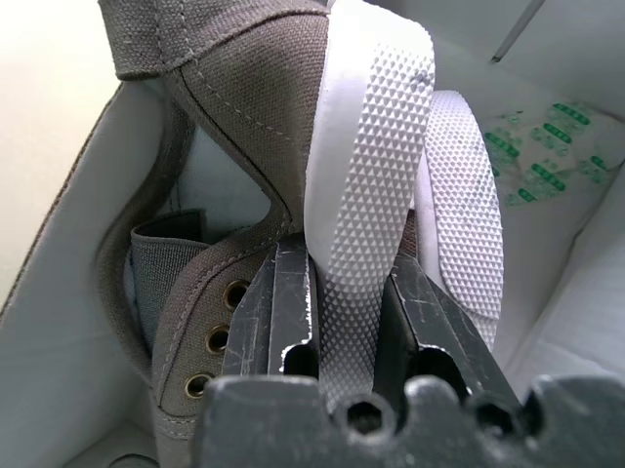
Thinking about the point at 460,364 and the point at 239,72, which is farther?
the point at 239,72

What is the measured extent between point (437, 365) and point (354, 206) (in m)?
0.029

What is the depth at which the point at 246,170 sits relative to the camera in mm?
94

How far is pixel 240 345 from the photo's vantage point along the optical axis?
6.2cm

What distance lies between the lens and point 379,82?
6.5 cm

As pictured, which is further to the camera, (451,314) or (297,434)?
(451,314)

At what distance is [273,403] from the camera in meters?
0.050

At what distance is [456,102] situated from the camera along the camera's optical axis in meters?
0.111

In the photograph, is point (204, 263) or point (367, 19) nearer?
point (367, 19)

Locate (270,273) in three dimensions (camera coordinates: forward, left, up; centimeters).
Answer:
(7.3, 0.7, -0.7)

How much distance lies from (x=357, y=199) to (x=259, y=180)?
36 mm

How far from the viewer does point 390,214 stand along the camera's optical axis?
0.070m

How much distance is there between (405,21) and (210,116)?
4.4 centimetres

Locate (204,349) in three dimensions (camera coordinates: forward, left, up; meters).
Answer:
(0.100, 0.027, -0.030)

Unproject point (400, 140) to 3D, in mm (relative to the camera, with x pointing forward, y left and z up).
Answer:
(67, -16, 16)

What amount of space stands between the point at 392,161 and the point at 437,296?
0.026 metres

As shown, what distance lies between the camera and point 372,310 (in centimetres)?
7.4

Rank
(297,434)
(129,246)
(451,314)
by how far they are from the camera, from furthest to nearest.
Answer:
(129,246) → (451,314) → (297,434)

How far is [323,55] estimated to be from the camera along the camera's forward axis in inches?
2.99

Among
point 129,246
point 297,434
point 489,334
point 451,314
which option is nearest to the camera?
point 297,434

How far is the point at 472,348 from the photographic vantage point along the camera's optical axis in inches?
2.45

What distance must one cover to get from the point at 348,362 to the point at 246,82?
62 millimetres
